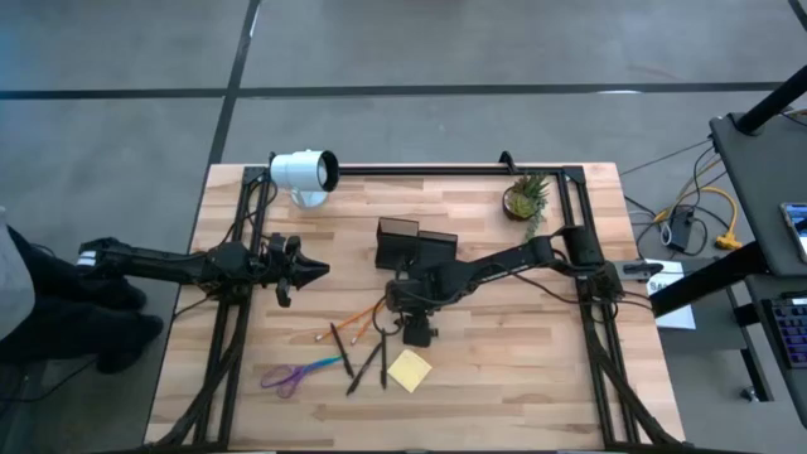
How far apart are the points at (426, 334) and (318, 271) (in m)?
0.275
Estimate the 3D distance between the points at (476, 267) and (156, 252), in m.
0.646
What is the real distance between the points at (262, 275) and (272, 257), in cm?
5.2
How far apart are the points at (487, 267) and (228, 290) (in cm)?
58.2
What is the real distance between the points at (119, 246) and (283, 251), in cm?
32.4
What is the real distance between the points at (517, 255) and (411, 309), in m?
0.283
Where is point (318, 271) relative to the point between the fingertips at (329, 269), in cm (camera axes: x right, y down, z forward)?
-2.2, 0.4, -1.7
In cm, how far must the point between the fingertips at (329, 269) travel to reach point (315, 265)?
3.1
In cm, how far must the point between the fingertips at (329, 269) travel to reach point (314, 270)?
3.6
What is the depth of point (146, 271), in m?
0.862
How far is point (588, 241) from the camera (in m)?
0.697
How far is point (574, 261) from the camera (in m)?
0.702
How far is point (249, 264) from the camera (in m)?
0.812
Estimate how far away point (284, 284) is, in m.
0.795
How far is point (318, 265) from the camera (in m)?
0.883
